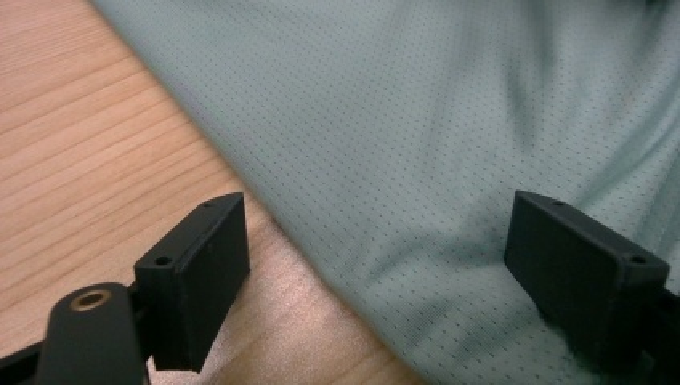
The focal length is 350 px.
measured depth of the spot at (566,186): 102 mm
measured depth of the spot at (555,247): 77 mm
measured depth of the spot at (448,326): 84 mm
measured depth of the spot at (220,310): 70 mm
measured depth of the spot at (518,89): 130 mm
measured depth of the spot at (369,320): 85 mm
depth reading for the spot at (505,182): 104 mm
